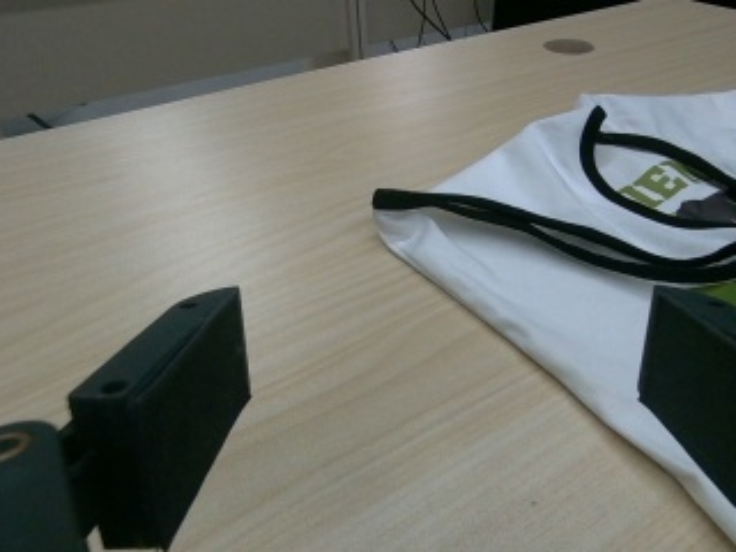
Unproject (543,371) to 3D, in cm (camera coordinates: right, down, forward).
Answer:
(6.9, 3.7, 19.1)

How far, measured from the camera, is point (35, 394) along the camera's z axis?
205mm

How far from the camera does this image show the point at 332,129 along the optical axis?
36.6 centimetres

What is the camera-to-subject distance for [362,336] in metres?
0.21

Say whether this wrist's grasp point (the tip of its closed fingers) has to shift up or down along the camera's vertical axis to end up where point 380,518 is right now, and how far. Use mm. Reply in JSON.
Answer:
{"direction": "down", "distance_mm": 68}

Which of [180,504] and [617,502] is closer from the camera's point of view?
[180,504]

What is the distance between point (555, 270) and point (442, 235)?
0.189 ft

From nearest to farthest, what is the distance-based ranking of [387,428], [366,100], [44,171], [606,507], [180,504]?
[180,504] → [606,507] → [387,428] → [44,171] → [366,100]

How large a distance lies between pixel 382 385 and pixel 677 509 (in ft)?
0.35

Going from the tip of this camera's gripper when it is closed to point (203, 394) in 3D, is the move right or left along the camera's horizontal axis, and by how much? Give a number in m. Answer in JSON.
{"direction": "left", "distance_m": 0.045}

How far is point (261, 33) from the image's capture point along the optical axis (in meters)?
1.51

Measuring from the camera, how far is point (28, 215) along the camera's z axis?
1.009 feet

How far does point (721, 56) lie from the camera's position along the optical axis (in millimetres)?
442

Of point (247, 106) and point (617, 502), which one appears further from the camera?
point (247, 106)

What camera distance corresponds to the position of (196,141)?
0.37m

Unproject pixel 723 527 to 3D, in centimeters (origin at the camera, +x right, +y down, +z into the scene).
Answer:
(10.6, 7.6, 14.1)

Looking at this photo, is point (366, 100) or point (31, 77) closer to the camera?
point (366, 100)

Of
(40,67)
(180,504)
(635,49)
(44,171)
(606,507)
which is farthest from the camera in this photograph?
(40,67)

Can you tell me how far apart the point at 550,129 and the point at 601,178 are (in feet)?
0.15

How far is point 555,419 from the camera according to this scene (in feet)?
0.57

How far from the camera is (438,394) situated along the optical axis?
0.19 metres

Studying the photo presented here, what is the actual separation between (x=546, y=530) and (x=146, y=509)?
0.12m

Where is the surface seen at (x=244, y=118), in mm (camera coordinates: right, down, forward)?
(-94, -122, 392)

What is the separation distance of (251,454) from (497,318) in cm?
11.0

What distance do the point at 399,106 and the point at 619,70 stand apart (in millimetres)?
208

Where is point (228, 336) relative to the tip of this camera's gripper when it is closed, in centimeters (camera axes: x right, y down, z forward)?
(-4.4, 0.4, -1.7)

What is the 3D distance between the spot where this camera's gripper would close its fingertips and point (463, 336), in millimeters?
100
